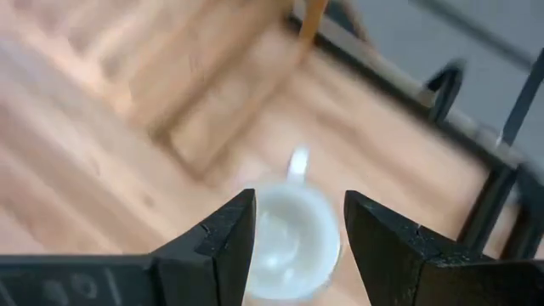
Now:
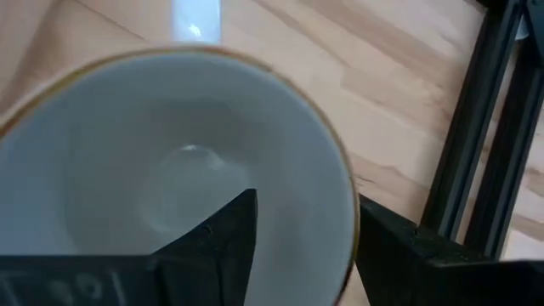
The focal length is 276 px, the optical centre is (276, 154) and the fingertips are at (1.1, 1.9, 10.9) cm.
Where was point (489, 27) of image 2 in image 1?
[486, 187]
